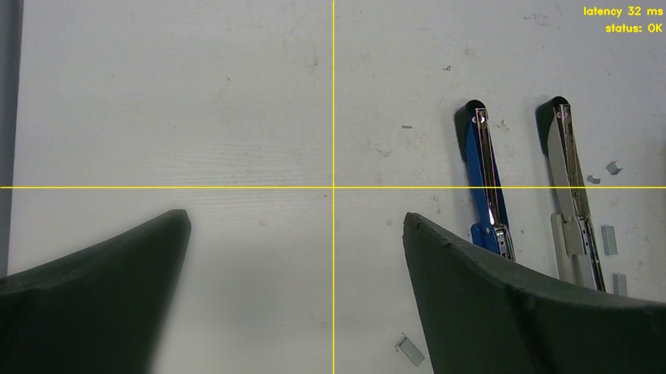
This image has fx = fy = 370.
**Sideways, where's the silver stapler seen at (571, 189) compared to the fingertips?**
30.7 centimetres right or so.

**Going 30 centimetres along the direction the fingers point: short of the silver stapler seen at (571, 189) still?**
no

